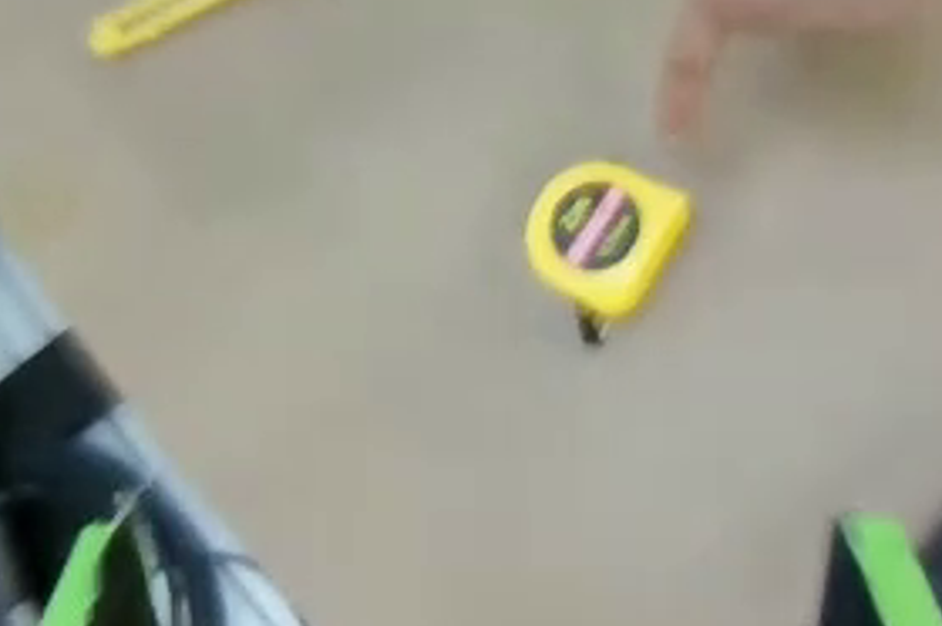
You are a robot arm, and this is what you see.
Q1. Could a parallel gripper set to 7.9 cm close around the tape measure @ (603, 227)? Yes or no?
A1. Yes

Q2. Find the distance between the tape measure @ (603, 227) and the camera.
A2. About 49.9 cm

